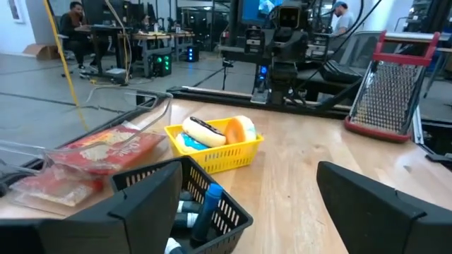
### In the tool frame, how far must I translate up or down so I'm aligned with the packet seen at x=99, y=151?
The gripper should go 98 mm down.

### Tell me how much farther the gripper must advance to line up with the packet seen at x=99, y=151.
Around 226 mm forward.

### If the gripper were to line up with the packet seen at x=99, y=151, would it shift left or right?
Left for the packet seen at x=99, y=151.

